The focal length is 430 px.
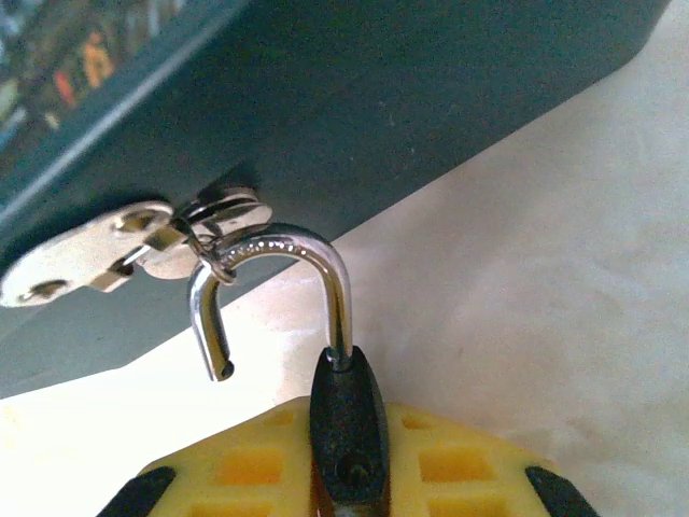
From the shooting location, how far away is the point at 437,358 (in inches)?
3.75

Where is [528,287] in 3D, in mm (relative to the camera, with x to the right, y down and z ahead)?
(38, 5, 88)

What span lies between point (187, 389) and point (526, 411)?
0.09 m

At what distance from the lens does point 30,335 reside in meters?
0.08

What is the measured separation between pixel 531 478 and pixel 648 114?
7.0 cm

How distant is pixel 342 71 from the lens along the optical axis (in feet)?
0.16

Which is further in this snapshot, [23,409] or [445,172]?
[23,409]

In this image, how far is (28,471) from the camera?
0.15 metres

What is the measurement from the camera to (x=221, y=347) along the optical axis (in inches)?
2.98

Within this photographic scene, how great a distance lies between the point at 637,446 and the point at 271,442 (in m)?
0.07

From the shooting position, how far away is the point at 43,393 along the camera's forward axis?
0.468 feet

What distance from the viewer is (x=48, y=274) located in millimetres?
53

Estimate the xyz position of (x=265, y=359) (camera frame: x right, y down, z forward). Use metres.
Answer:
(-0.021, 0.025, 0.111)

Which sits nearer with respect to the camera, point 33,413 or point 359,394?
point 359,394

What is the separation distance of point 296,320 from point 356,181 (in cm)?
4.5

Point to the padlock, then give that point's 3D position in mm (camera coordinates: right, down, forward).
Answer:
(347, 421), at (0, 27, 73)

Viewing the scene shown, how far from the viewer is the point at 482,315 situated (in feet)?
0.30

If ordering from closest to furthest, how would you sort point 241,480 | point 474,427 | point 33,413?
point 241,480
point 474,427
point 33,413

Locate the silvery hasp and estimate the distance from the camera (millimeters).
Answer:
(87, 253), 53 millimeters
